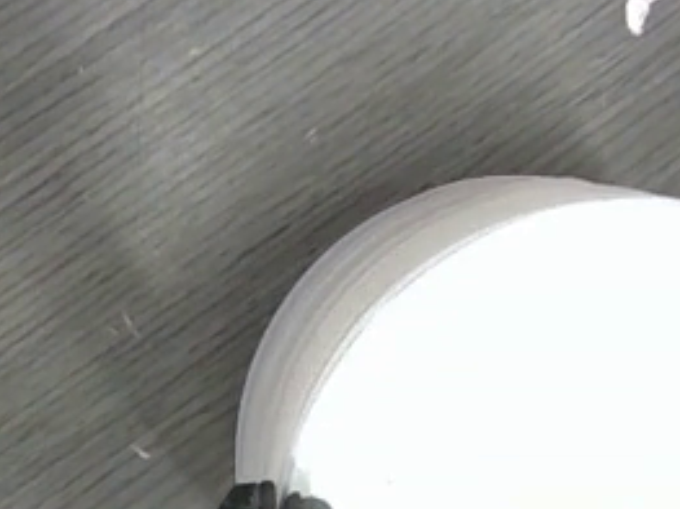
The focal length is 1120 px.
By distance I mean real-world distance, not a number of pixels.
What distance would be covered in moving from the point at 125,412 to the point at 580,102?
0.096 m

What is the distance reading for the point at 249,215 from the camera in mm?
188

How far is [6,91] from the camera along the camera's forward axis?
173mm

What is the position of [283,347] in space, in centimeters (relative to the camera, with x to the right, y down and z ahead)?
(-0.9, 1.5, 17.2)

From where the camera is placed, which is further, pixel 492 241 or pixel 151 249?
pixel 151 249

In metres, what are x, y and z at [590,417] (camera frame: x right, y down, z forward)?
(0.038, 0.025, 0.171)

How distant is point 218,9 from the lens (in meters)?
0.180

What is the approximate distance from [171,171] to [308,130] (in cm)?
2.4

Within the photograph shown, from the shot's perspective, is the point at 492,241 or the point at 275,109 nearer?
the point at 492,241

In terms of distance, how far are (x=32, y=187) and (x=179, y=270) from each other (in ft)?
0.089

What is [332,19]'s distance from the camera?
0.186 meters

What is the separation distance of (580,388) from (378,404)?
0.034 metres

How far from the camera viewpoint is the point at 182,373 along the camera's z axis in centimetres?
18.9

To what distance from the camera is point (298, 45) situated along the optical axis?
185 mm

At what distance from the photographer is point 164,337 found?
0.187 meters

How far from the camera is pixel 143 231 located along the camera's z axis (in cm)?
18.3

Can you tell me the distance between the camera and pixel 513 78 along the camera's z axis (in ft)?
0.647

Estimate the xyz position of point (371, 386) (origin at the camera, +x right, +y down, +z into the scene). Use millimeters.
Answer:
(4, 19, 155)

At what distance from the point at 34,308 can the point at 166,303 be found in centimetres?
2.2

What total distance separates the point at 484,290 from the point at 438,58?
0.158ft
